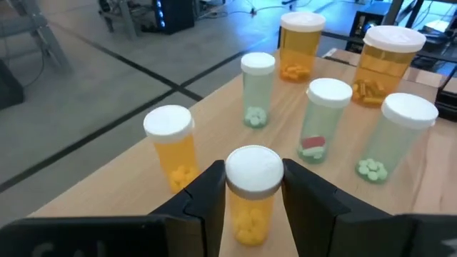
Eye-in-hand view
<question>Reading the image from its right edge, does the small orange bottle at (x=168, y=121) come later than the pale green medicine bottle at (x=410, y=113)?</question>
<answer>Yes.</answer>
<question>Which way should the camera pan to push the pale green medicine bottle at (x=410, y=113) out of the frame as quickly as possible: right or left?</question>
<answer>Left.</answer>
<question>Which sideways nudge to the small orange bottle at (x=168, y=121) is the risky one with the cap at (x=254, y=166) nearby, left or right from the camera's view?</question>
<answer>Right.</answer>
